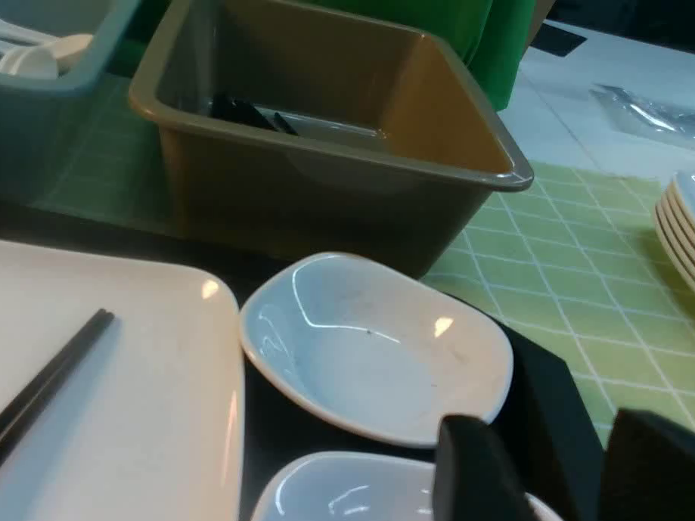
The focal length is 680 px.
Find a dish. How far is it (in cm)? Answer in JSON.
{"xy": [381, 354], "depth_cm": 36.7}
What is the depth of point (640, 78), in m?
0.99
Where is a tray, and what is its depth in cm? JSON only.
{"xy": [543, 424], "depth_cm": 30.2}
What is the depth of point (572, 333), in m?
0.43
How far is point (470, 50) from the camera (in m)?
0.66
